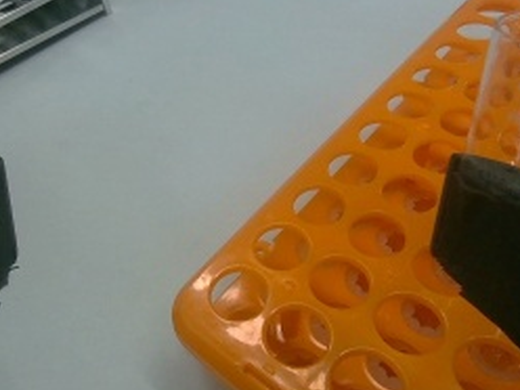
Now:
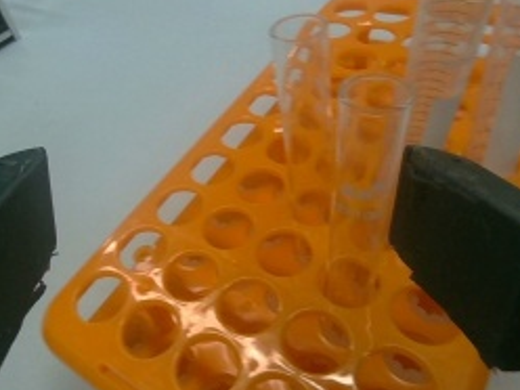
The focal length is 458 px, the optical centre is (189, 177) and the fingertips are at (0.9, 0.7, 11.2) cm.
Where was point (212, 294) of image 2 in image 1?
[365, 305]
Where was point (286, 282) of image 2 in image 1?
[451, 302]
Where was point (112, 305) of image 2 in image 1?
[248, 301]
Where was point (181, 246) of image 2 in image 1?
[325, 248]
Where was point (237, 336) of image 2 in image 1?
[398, 355]
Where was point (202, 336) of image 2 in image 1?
[356, 349]
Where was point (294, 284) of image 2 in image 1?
[461, 306]
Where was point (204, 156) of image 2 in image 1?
[341, 154]
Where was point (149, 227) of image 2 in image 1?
[287, 224]
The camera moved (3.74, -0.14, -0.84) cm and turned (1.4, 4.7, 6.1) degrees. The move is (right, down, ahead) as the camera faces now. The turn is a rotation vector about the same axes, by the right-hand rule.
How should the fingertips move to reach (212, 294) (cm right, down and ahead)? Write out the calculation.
Same point in image 1: (365, 305)
Lens distortion: small
Without the rotation = (365, 305) rotated by (-1.4, -4.7, -6.1) degrees = (337, 296)
Disparity in x = 337 − 212 = 125 px
Pixels from centre = 337 − 189 = 148 px
Depth = (focal length × move right − pixels from centre × move ahead) / disparity = (458 × 3.74 − 148 × (-0.84)) / 125 = (1712.92 − (-124.32)) / 125 = 1837.24 / 125 = 14.7 cm
Right of the camera = (x − centre x) × depth / focal length = (212 − 189) × 14.7 / 458 = 0.7 cm
Down from the camera = (y − centre y) × depth / focal length = (294 − 177) × 14.7 / 458 = 3.8 cm
From the fingertips = (right, down, depth) − fingertips = (0.7, 3.8, 14.7) − (0.9, 0.7, 11.2) = (-0.2, 3.1, 3.5) cm
Is that point where the fingertips would close? no
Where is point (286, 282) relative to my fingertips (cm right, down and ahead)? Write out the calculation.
Same point in image 1: (451, 302)
Lens distortion: small
Without the rotation = (451, 302) rotated by (-1.4, -4.7, -6.1) degrees = (416, 283)
Disparity in x = 416 − 286 = 130 px
Pixels from centre = 416 − 189 = 227 px
Depth = (focal length × move right − pixels from centre × move ahead) / disparity = (458 × 3.74 − 227 × (-0.84)) / 130 = (1712.92 − (-190.68)) / 130 = 1903.6 / 130 = 14.6 cm
Right of the camera = (x − centre x) × depth / focal length = (286 − 189) × 14.6 / 458 = 3.1 cm
Down from the camera = (y − centre y) × depth / focal length = (282 − 177) × 14.6 / 458 = 3.3 cm
From the fingertips = (right, down, depth) − fingertips = (3.1, 3.3, 14.6) − (0.9, 0.7, 11.2) = (2.2, 2.6, 3.4) cm
Is that point where the fingertips would close? no
